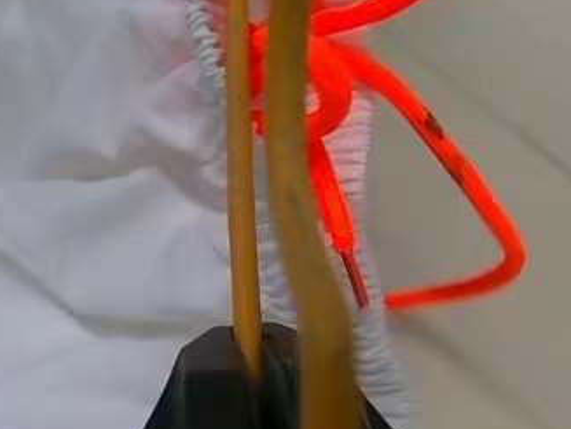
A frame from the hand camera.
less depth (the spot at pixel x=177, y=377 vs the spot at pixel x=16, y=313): the spot at pixel x=177, y=377
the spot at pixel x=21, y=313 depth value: 0.192 m
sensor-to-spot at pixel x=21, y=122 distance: 0.227 m
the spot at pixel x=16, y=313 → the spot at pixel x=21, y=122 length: 0.071 m
